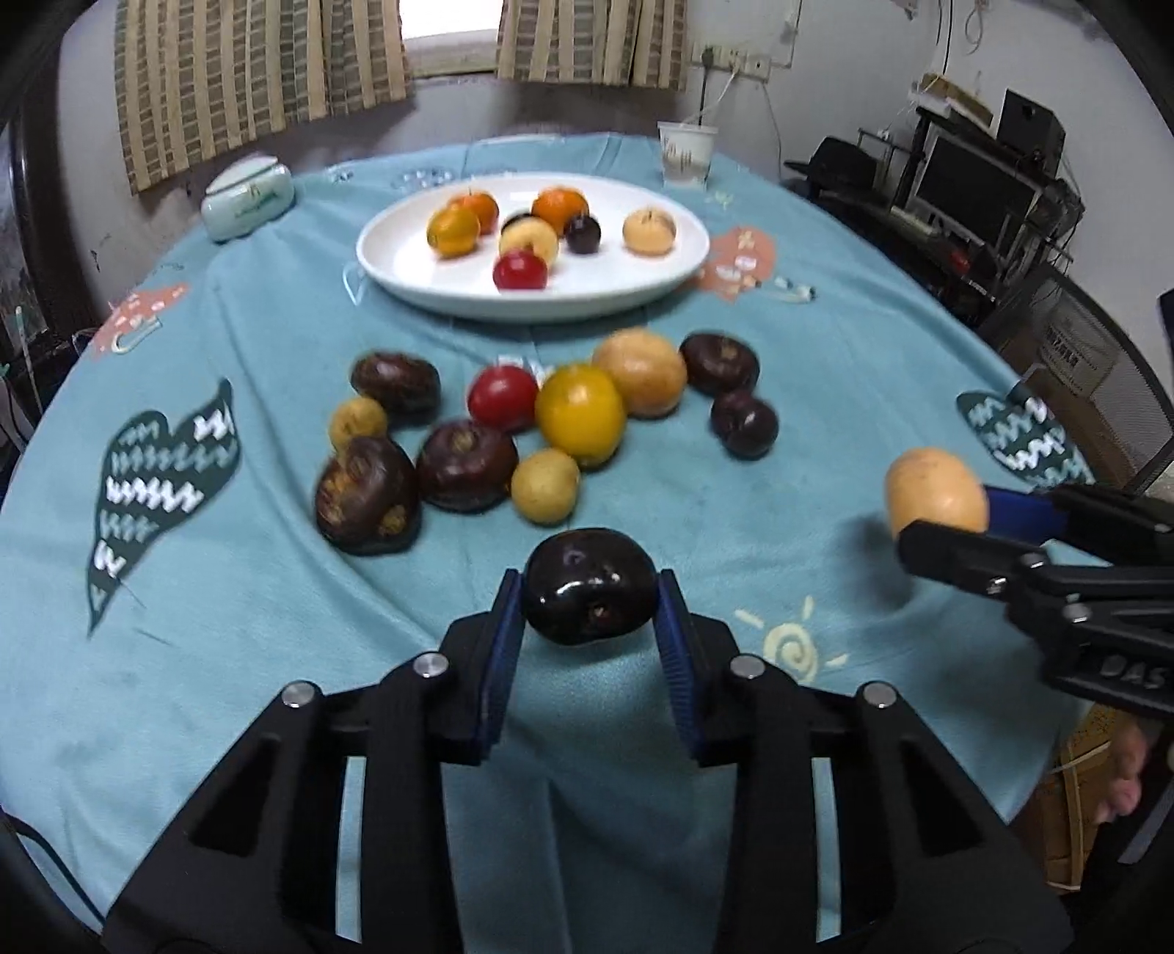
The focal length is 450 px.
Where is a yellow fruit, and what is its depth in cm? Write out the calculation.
Pixel: (580, 415)
Edges: (542, 385), (621, 437)
Apparent span = sqrt((621 - 542)**2 + (437 - 385)**2) = 95 px
True span ~ 3.8 cm
Distance = focal length * true span / apparent span = 450 * 3.8 / 95 = 18.0 cm
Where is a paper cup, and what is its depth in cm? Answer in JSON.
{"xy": [687, 147], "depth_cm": 41.3}
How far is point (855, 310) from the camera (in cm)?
29.3
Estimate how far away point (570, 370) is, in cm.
17.9
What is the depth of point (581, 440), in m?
0.17
